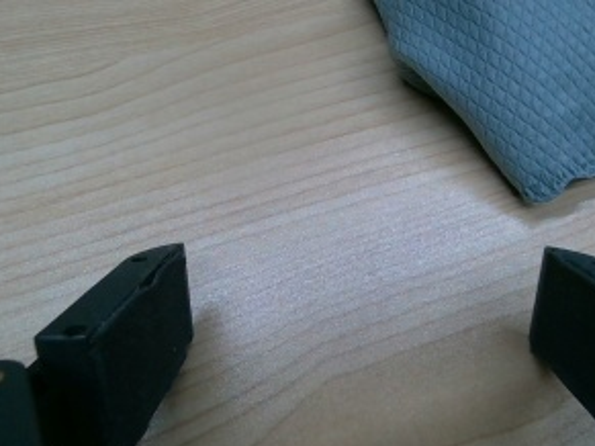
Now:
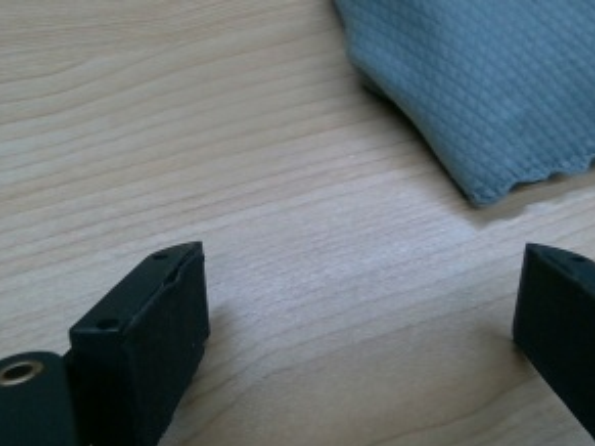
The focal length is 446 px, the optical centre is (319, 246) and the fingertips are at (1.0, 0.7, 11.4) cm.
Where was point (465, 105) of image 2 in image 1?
[519, 99]
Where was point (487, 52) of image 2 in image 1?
[542, 44]
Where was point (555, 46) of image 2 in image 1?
out of view
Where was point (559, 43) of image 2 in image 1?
out of view
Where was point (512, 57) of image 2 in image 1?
[567, 49]
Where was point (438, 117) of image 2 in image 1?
[490, 113]
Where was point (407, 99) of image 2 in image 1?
[457, 94]
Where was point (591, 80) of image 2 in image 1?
out of view
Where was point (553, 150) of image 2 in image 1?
out of view
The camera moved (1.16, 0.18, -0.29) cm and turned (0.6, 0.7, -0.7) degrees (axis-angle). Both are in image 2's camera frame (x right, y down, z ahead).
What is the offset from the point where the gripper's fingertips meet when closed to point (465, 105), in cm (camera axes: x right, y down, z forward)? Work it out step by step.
In image 1: (519, 99)
Lens distortion: small
With the camera's turn undone = (519, 99) rotated by (-0.6, -0.7, 0.7) degrees = (514, 107)
Shift in x = 514 - 465 = 49 px
Pixels from centre = 514 - 319 = 195 px
Depth = (focal length * move right - pixels from centre * move ahead) / shift = (446 * 1.16 - 195 * (-0.29)) / 49 = (517.36 - (-56.55)) / 49 = 573.91 / 49 = 11.7 cm
Right of the camera = (x - centre x) * depth / focal length = (465 - 319) * 11.7 / 446 = 3.8 cm
Down from the camera = (y - centre y) * depth / focal length = (105 - 246) * 11.7 / 446 = -3.7 cm
Offset = (right, down, depth) - fingertips = (3.8, -3.7, 11.7) - (1.0, 0.7, 11.4) = (2.8, -4.4, 0.3) cm
Would closing now pinch that exact spot? no
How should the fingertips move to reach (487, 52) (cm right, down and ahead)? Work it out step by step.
In image 1: (542, 44)
Lens distortion: small
With the camera's turn undone = (542, 44) rotated by (-0.6, -0.7, 0.7) degrees = (537, 53)
Shift in x = 537 - 487 = 50 px
Pixels from centre = 537 - 319 = 218 px
Depth = (focal length * move right - pixels from centre * move ahead) / shift = (446 * 1.16 - 218 * (-0.29)) / 50 = (517.36 - (-63.22)) / 50 = 580.58 / 50 = 11.6 cm
Right of the camera = (x - centre x) * depth / focal length = (487 - 319) * 11.6 / 446 = 4.4 cm
Down from the camera = (y - centre y) * depth / focal length = (52 - 246) * 11.6 / 446 = -5.0 cm
Offset = (right, down, depth) - fingertips = (4.4, -5.0, 11.6) - (1.0, 0.7, 11.4) = (3.4, -5.7, 0.2) cm
Would closing now pinch that exact spot? no
